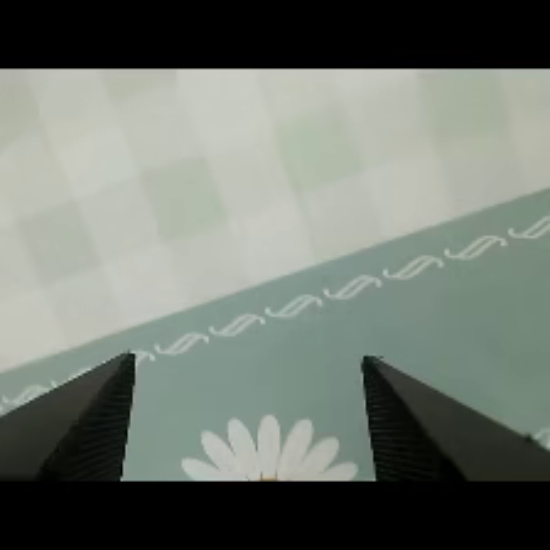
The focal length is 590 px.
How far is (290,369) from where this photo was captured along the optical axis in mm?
346

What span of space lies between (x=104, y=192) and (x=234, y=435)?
0.16 metres

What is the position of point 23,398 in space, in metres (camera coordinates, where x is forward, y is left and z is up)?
(0.366, 0.145, -0.071)

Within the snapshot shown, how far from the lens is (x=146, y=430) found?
1.189 feet

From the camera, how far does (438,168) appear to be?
31.3 cm

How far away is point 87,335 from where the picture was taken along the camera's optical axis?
352mm

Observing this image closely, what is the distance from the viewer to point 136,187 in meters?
0.33

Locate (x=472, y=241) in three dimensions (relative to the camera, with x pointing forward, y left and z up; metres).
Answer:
(0.321, -0.118, 0.023)

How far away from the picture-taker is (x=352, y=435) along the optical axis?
0.35 m

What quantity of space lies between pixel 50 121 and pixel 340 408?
0.23 metres

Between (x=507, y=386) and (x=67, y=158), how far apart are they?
0.28 meters

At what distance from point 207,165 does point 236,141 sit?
0.02 m

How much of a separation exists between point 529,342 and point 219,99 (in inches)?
8.56

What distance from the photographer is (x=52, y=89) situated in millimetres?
319

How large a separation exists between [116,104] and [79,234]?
2.99 inches

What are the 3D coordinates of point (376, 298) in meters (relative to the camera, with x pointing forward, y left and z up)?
(0.333, -0.068, -0.008)

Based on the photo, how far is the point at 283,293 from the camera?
0.34 metres

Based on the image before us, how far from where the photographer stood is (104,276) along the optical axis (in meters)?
0.34
